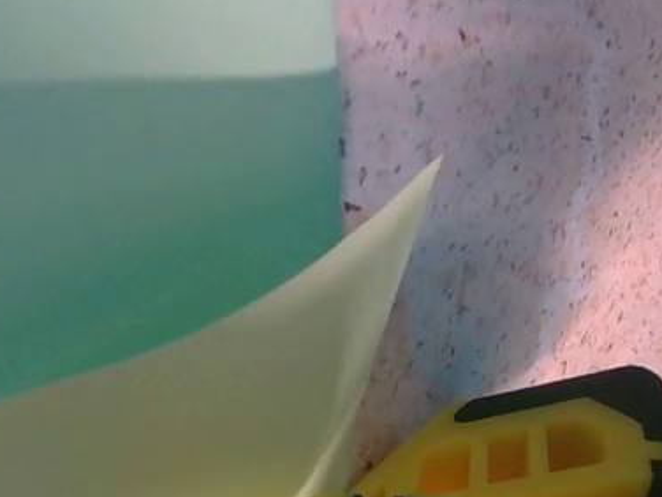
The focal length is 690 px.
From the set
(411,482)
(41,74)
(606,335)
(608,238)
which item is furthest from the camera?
(606,335)

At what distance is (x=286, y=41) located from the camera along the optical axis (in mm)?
93

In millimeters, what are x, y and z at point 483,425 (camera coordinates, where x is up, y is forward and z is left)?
(-33, 126, -29)

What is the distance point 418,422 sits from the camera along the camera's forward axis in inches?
5.65

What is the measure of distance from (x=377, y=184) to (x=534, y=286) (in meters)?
0.07

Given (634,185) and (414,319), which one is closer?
(414,319)

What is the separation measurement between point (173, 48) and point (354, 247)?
4.5 cm

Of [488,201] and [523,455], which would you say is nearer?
[523,455]

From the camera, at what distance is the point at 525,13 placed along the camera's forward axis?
13.4 cm

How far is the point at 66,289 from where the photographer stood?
7.9 centimetres

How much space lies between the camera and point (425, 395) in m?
0.14

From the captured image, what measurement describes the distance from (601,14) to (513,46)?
0.130 ft

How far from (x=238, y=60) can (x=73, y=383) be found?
0.146ft

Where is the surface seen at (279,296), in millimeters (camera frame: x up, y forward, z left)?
(-7, 104, 8)

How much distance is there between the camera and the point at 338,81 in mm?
102

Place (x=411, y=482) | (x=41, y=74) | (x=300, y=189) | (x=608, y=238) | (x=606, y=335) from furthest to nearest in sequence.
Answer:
1. (x=606, y=335)
2. (x=608, y=238)
3. (x=411, y=482)
4. (x=300, y=189)
5. (x=41, y=74)

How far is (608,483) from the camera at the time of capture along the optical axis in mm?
104

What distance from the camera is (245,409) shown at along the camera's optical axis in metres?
0.10

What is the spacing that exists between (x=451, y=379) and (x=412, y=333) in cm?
2.3

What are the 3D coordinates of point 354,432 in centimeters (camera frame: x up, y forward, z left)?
(-3.4, 12.7, -0.5)

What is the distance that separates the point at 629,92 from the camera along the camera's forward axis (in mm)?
182

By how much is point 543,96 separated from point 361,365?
0.236 feet

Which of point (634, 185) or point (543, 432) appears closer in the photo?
point (543, 432)
